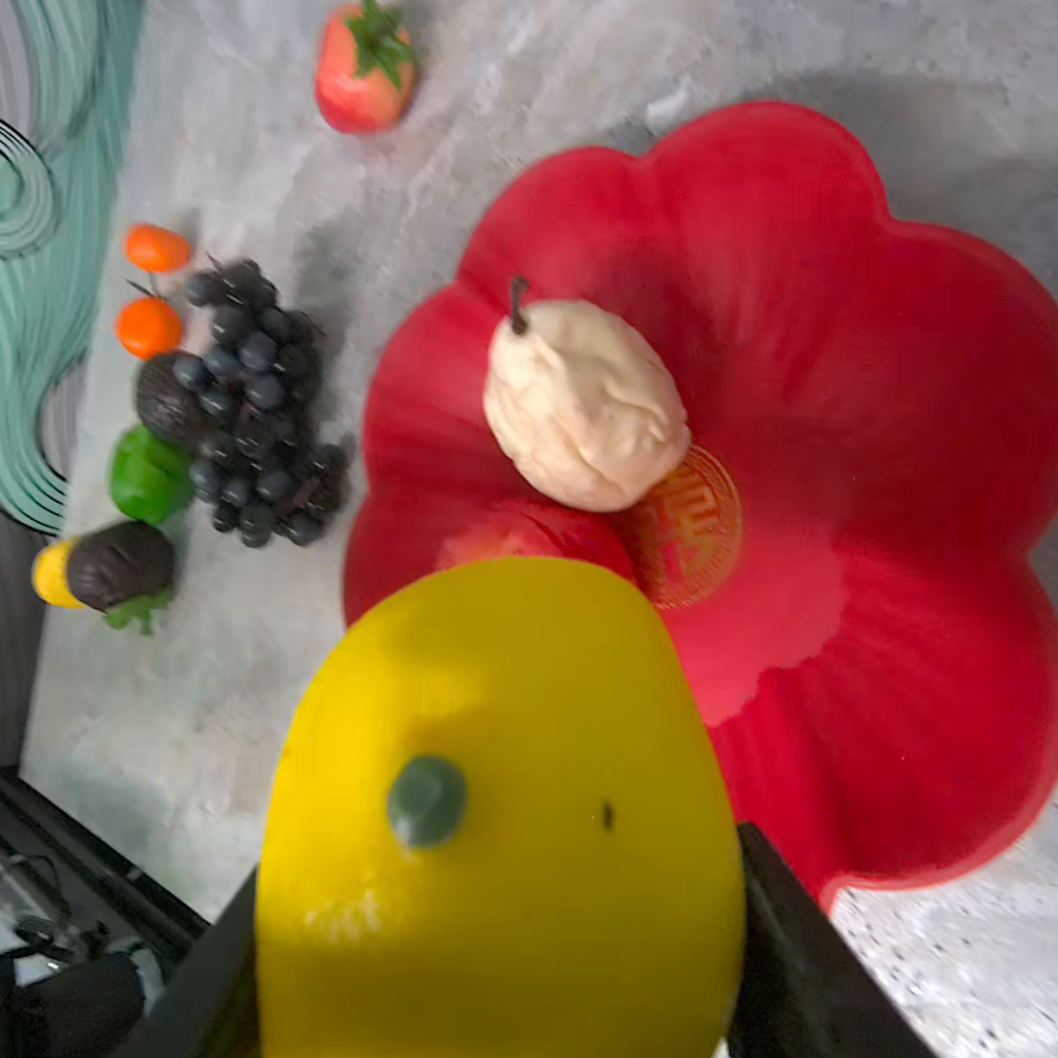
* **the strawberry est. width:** 0.05 m
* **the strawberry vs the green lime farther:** The green lime
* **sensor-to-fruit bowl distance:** 0.21 m
